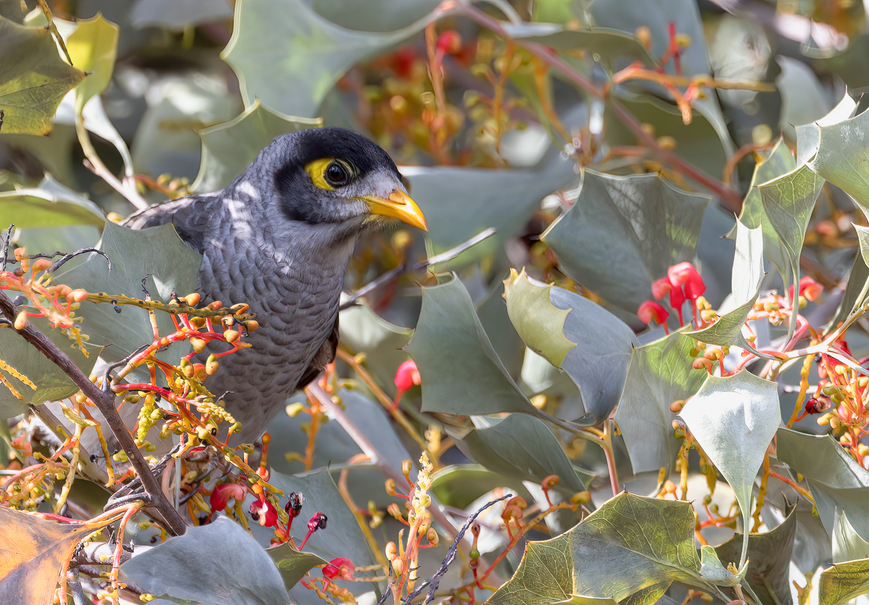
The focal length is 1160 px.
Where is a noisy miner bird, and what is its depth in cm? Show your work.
Position in the image: (285, 255)
Edges: (235, 438), (332, 128)
Size in the image = sqrt((332 - 235)^2 + (438 - 128)^2) = 325 px
Physical size ≈ 9.3 cm
Distance = focal length * physical size / size in the image = 1160 * 9.3 / 325 = 33.2 cm
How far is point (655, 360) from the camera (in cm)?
24.8
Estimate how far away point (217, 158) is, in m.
0.335
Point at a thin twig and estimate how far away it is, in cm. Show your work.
Position in the image: (415, 267)
Edges: (339, 307), (493, 230)
Size in the image = sqrt((493 - 339)^2 + (307 - 230)^2) = 172 px
Physical size ≈ 4.9 cm
Distance = focal length * physical size / size in the image = 1160 * 4.9 / 172 = 33.0 cm
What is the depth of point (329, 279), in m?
0.337
